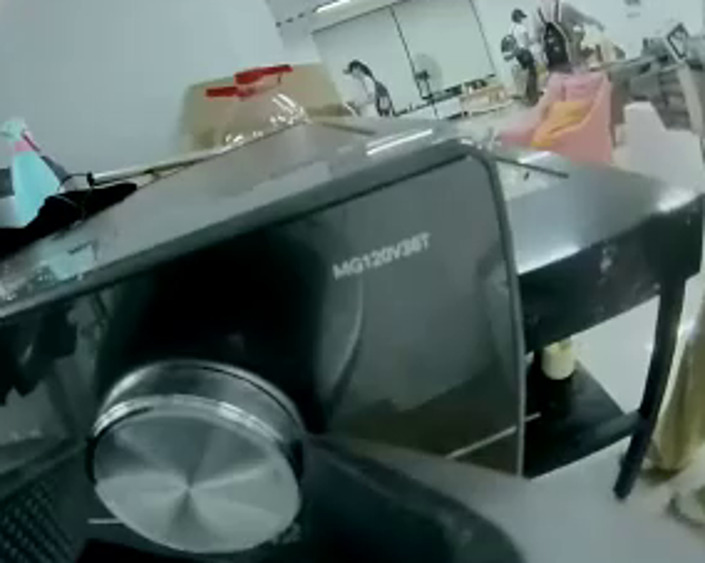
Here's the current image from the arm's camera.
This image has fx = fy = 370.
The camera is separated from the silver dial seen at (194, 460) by 87mm.
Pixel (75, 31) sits 1023mm from the camera.
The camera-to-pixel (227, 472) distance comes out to 90mm.
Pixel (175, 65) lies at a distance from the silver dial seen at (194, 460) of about 1600mm.
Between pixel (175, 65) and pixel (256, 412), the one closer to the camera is pixel (256, 412).
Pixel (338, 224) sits 94mm from the camera.
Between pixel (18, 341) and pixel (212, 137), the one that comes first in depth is pixel (18, 341).
